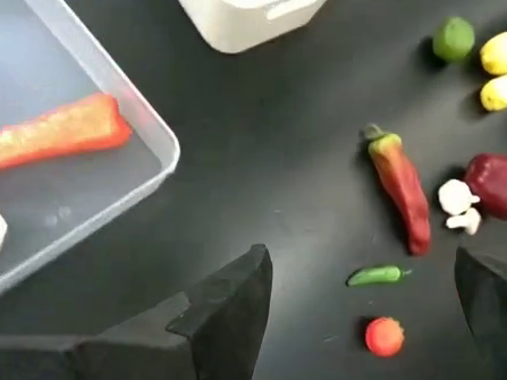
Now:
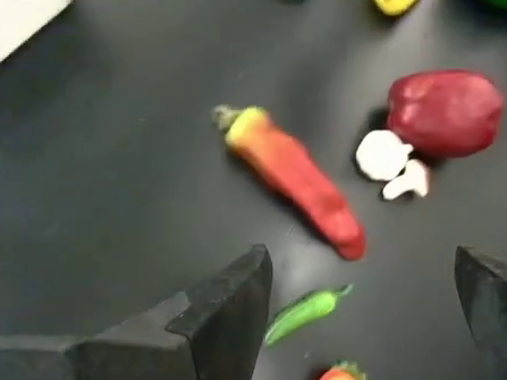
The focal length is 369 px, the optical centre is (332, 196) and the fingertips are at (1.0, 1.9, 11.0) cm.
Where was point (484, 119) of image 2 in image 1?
out of view
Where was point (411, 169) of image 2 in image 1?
[469, 214]
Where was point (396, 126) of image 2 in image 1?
[472, 182]
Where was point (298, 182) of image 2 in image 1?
[409, 191]
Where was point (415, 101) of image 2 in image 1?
[490, 171]
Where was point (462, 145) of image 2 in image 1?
out of view
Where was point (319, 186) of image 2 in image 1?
[418, 199]
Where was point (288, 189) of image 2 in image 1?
[401, 193]
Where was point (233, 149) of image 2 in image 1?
[375, 154]
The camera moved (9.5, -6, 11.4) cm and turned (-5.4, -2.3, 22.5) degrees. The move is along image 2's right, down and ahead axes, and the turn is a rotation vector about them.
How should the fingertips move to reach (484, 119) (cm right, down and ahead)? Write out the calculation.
Match in image 1: out of view, so can't triangulate
Depth by eye: about 25.3 cm
Right of the camera: about 10.6 cm
Down from the camera: about -5.3 cm
Offset = (right, down, depth) - fingertips = (10.6, -5.3, 25.3) - (1.0, 1.9, 11.0) = (9.6, -7.2, 14.3) cm
Is that point where the fingertips would close? no
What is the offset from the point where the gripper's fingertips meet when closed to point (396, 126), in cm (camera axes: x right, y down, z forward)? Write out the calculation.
Match in image 1: (472, 182)
Lens distortion: small
Without the rotation = (472, 182) rotated by (5.4, 2.3, -22.5) degrees = (468, 90)
Disparity in x = 468 - 396 = 72 px
Pixels from centre = 468 - 332 = 136 px
Depth = (focal length * move right - pixels from centre * move ahead) / disparity = (369 * 9.5 - 136 * 11.4) / 72 = (3505.5 - 1550.4) / 72 = 1955.1 / 72 = 27.2 cm
Right of the camera = (x - centre x) * depth / focal length = (396 - 332) * 27.2 / 369 = 4.7 cm
Down from the camera = (y - centre y) * depth / focal length = (126 - 196) * 27.2 / 369 = -5.2 cm
Offset = (right, down, depth) - fingertips = (4.7, -5.2, 27.2) - (1.0, 1.9, 11.0) = (3.7, -7.1, 16.2) cm
Is that point where the fingertips would close? no
